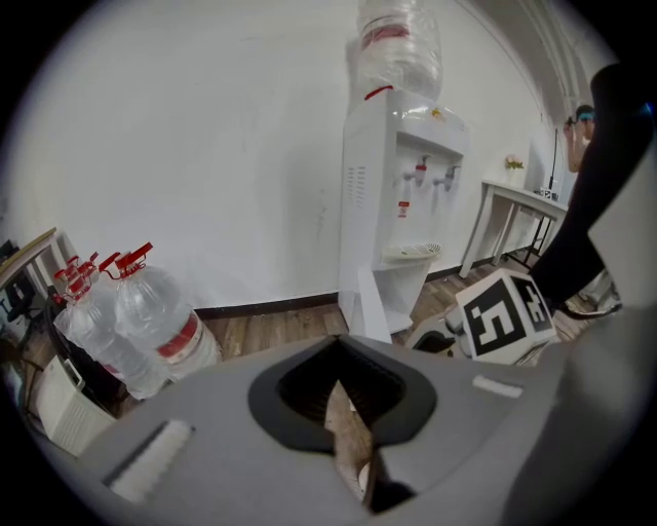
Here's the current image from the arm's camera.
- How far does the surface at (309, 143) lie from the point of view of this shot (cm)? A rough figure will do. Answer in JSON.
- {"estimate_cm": 43}
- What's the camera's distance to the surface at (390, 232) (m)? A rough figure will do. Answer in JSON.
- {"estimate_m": 0.39}
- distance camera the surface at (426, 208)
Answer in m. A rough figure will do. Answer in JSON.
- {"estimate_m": 0.38}
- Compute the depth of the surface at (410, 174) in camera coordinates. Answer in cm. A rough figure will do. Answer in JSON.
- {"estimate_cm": 32}
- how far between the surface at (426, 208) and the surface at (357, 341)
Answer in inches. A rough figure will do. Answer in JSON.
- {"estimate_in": 17}
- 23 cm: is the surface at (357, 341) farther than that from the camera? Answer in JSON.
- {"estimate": false}
